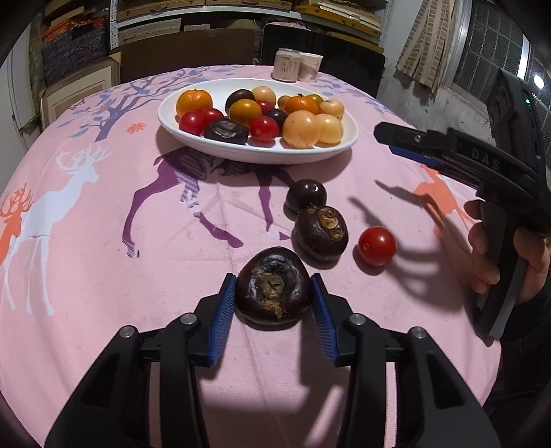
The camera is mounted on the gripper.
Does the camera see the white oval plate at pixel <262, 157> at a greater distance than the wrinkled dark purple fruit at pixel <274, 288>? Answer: Yep.
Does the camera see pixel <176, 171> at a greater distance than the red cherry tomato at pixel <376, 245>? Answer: Yep.
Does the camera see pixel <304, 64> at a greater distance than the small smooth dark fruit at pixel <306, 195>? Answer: Yep.
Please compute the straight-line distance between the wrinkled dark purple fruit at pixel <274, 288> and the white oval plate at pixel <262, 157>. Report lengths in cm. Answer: 10.7 centimetres.
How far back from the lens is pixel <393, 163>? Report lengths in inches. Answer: 9.9 inches.
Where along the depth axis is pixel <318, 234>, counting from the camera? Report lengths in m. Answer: 0.135 metres.
